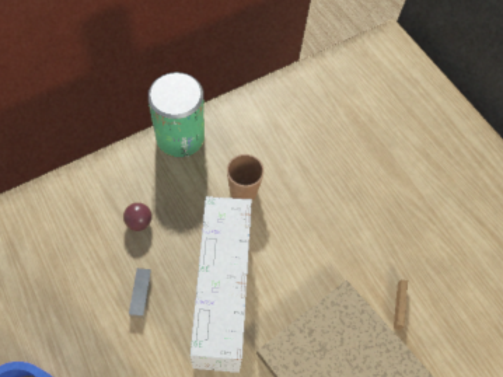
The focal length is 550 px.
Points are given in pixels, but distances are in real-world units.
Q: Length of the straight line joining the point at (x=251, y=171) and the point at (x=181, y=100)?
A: 5.6 in
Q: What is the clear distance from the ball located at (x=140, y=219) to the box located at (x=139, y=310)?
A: 2.1 in
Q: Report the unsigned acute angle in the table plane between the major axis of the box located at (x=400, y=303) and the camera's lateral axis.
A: 79°
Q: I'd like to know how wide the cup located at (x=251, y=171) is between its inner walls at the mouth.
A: 1.8 in
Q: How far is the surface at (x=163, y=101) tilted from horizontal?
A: 1°
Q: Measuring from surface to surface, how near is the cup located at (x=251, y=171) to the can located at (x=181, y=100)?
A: 2.7 in
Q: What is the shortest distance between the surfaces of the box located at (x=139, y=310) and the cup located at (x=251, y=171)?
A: 6.1 in
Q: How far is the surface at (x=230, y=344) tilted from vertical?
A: 90°
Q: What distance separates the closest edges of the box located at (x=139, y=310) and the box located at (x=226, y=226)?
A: 2.7 in
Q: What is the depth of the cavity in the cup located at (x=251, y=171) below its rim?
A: 2.3 in
